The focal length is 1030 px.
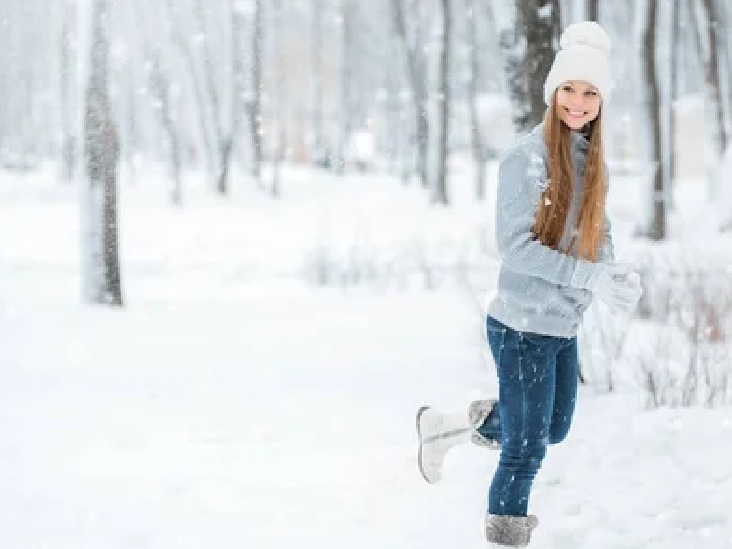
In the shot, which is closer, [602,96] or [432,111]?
[602,96]

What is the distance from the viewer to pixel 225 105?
23.8 metres

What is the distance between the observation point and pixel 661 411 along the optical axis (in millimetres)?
5695

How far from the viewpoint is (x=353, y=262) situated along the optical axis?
13.0 metres

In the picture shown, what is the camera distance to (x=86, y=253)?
33.3ft

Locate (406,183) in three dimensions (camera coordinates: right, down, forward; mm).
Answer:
(1088, -2465, 28037)

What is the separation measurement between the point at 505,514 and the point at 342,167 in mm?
25889

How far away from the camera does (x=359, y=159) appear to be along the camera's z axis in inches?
1549

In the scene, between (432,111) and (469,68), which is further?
(469,68)

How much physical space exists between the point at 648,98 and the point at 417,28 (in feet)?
36.9

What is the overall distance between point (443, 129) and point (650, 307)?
11.5 m

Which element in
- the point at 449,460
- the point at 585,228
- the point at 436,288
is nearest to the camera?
the point at 585,228

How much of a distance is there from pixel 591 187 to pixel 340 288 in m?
9.37

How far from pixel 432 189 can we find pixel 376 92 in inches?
1080

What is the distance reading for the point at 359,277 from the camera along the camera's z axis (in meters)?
12.9

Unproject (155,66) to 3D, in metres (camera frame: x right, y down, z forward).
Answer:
(-4.28, -4.24, 20.78)

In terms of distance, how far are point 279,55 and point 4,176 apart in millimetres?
10728

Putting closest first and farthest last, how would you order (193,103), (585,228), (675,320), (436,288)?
(585,228) < (675,320) < (436,288) < (193,103)

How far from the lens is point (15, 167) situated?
37433 mm

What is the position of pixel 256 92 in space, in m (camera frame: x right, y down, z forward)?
(-2.54, -4.23, 23.78)

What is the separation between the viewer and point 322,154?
1464 inches

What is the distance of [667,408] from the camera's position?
5914 mm

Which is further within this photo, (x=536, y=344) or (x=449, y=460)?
(x=449, y=460)
